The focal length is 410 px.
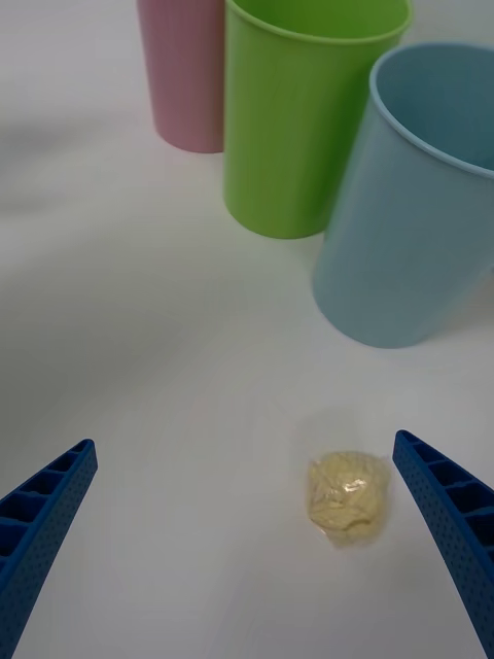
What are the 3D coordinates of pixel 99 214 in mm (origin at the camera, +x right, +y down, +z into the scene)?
(-172, -141, 484)

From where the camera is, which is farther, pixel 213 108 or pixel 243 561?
pixel 213 108

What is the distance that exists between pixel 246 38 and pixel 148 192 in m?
0.231

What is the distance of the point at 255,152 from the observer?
0.404m

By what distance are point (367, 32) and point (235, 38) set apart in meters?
0.153

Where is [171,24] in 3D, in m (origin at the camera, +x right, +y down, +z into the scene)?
(-0.077, -0.333, 0.431)

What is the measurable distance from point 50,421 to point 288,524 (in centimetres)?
22.4

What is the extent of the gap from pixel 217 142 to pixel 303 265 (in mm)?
222

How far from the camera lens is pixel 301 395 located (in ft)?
1.269

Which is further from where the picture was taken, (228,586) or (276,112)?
(276,112)

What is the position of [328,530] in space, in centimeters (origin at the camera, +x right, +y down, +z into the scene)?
(6.3, 14.5, 29.4)

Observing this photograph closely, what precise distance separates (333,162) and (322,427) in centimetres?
26.1

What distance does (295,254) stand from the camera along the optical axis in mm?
475

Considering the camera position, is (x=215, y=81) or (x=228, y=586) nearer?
(x=228, y=586)

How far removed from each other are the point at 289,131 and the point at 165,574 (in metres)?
0.388

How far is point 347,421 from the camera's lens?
0.377 meters

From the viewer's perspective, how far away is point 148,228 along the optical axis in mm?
478

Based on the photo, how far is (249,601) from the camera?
0.988 feet

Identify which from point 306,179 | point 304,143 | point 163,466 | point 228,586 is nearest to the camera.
point 228,586

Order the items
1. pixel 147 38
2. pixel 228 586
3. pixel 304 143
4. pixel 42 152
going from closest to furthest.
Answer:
pixel 228 586
pixel 304 143
pixel 147 38
pixel 42 152

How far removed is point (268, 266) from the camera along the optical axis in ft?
1.522

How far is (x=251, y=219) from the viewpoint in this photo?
0.477 metres

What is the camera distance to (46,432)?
0.352 meters
